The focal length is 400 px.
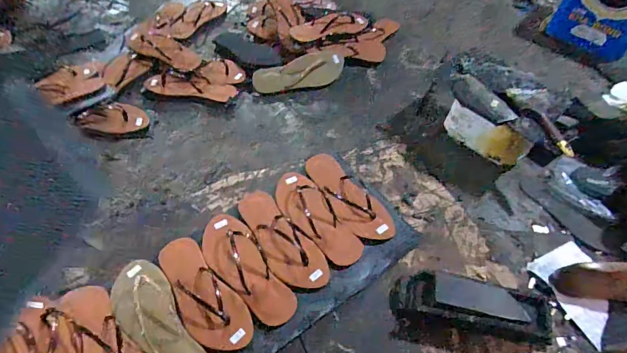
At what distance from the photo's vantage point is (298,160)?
35.44 inches

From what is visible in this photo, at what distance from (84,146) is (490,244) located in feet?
2.810

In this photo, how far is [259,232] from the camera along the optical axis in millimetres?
754

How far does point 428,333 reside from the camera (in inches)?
25.81

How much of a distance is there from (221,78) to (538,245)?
828mm

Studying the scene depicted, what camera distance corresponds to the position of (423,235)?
2.554ft

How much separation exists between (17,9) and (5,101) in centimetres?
44.8

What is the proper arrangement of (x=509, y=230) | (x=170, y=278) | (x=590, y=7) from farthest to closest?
1. (x=590, y=7)
2. (x=509, y=230)
3. (x=170, y=278)

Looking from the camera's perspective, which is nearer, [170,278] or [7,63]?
[170,278]

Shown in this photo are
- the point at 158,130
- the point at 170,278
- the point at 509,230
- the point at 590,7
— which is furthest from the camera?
the point at 590,7

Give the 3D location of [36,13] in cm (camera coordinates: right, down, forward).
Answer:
(-77.8, -45.6, 112.9)

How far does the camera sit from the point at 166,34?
1128mm

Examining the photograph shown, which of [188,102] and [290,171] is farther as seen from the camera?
[188,102]

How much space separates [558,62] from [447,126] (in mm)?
561

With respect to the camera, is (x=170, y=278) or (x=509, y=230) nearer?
(x=170, y=278)

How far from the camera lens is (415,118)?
3.173ft

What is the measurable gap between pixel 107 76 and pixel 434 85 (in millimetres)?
814

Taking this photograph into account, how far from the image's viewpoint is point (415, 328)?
0.661 m

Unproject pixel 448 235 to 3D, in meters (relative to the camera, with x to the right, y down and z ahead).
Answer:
(0.263, 0.115, 0.786)

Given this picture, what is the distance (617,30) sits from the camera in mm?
1067

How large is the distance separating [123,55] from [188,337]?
0.789m

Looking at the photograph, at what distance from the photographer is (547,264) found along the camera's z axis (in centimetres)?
74.6

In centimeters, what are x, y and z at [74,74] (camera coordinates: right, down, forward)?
(-59.5, -25.5, 100.2)
